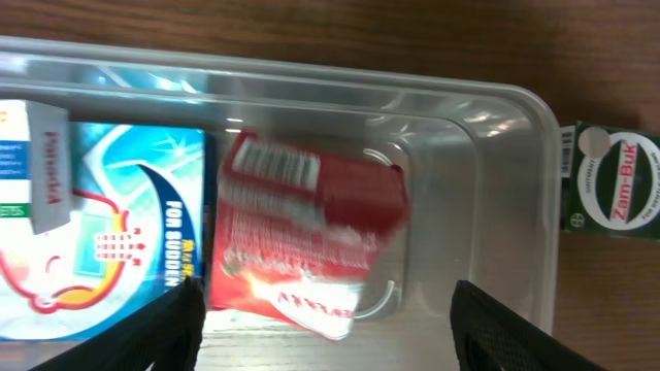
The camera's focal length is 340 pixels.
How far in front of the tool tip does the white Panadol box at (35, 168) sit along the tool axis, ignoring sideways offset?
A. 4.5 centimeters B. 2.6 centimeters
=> A. 4.5 centimeters
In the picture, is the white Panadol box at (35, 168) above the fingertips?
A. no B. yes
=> B. yes
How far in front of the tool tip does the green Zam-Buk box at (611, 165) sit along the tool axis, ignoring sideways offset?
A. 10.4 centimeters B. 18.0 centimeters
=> A. 10.4 centimeters
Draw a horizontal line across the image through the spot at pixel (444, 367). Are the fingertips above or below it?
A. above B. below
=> A. above
